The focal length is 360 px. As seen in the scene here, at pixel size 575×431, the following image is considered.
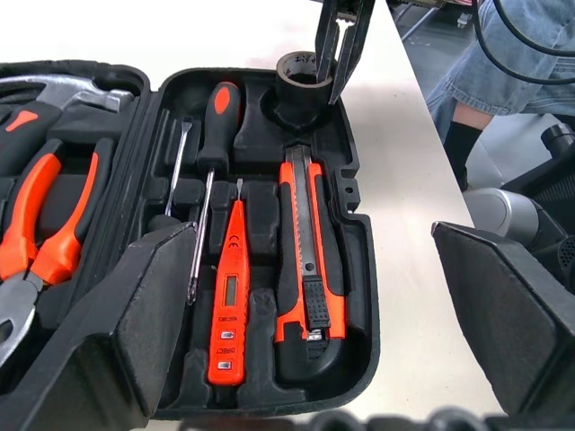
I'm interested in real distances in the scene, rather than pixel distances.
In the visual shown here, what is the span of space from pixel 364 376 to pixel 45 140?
0.794 ft

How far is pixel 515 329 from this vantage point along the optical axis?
0.067 meters

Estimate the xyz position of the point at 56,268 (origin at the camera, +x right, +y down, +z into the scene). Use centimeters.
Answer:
(-11.6, 2.6, 17.7)

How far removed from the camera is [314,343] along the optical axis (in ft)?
0.576

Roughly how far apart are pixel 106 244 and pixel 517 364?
0.601 ft

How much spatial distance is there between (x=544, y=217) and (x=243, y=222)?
0.387 metres

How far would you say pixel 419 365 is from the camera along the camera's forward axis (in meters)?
0.186

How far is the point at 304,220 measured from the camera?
20.8cm

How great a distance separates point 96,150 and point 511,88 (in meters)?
0.895

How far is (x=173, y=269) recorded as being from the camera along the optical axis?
84 millimetres

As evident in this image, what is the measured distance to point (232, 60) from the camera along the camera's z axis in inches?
12.13

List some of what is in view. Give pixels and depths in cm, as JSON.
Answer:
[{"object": "orange-black utility knife", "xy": [310, 270], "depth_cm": 19.3}, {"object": "small orange screwdriver", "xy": [228, 296], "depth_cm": 17.9}]

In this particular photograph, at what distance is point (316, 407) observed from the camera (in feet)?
0.498

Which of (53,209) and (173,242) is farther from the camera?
(53,209)

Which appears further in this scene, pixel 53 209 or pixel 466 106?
pixel 466 106

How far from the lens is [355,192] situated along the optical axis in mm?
220

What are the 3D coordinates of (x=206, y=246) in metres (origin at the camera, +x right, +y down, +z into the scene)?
(-0.046, 0.017, 0.202)

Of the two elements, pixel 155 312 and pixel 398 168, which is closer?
pixel 155 312
